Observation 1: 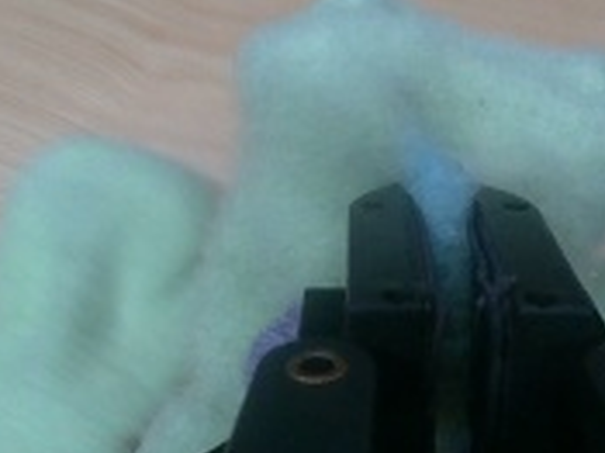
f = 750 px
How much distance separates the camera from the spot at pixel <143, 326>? 8.0 inches
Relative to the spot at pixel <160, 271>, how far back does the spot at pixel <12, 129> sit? 2.4 inches
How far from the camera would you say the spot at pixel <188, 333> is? 7.9 inches
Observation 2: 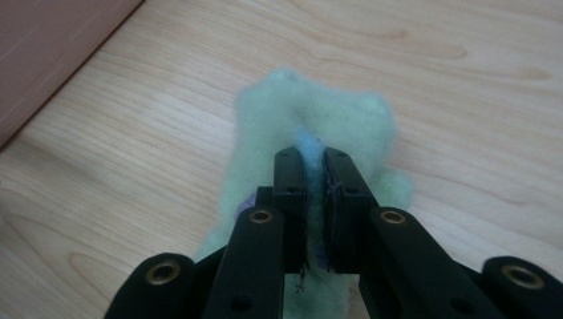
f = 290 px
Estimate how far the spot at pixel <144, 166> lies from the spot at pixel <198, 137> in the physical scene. 1.4 inches
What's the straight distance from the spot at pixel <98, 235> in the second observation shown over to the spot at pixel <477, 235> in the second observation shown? 7.9 inches
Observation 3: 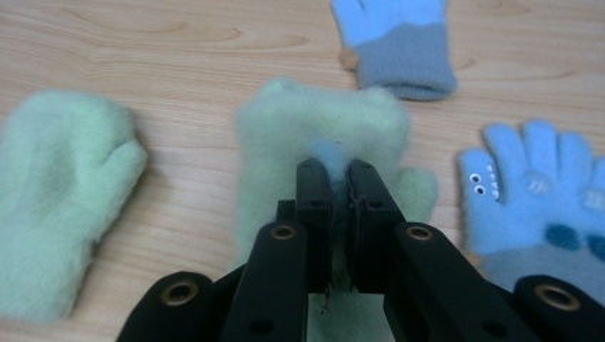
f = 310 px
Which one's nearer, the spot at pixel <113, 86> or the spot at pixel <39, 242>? the spot at pixel <39, 242>
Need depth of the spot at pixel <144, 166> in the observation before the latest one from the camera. 6.8 inches
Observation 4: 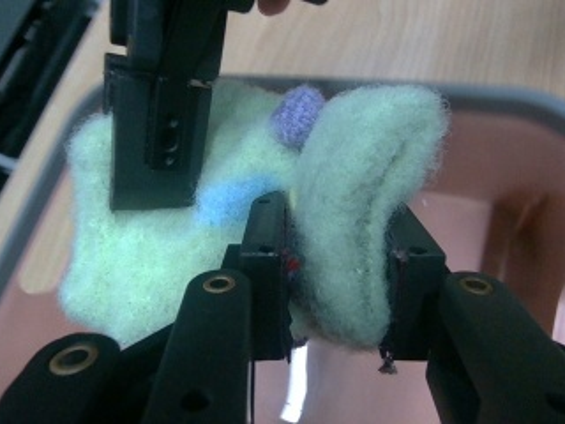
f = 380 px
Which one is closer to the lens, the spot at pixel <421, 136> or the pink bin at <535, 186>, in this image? the spot at pixel <421, 136>
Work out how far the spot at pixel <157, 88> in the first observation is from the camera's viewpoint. 10.6 inches
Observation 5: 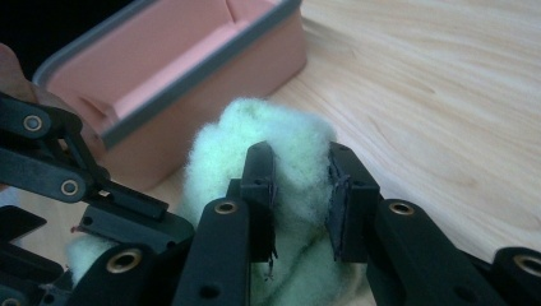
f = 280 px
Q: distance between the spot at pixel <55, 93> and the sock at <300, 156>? 13.7 inches
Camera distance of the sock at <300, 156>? 3.6 inches
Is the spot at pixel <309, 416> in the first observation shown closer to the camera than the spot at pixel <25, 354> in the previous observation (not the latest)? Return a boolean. true
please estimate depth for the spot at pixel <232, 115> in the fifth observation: 3.9 inches
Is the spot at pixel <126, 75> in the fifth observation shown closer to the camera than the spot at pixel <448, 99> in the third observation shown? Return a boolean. false
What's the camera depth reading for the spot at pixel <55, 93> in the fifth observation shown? 12.5 inches
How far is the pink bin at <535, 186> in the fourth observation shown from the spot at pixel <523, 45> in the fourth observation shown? 4.6 inches
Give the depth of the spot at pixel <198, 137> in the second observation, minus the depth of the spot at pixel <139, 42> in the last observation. -7.1 inches
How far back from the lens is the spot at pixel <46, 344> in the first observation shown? 8.0 inches
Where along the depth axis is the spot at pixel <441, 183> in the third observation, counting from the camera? 6.8 inches
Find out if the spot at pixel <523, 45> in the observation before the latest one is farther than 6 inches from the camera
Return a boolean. true
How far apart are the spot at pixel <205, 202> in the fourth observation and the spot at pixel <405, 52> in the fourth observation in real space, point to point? 8.5 inches
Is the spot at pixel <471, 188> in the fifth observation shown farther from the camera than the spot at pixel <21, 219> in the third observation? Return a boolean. true
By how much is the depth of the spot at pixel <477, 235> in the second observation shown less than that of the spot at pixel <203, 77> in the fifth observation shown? 3.5 inches
